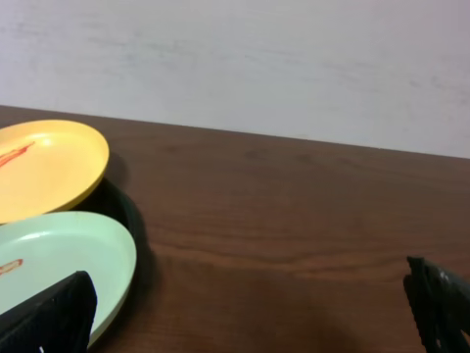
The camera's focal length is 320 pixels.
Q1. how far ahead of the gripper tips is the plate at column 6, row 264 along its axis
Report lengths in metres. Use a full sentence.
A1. Depth-wise, along the approach, the plate at column 6, row 264 lies in front of the fingers by 0.149 m.

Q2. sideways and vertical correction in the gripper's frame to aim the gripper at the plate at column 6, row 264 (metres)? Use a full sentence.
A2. The sideways and vertical offset from the gripper's axis to the plate at column 6, row 264 is 0.211 m left and 0.118 m down.

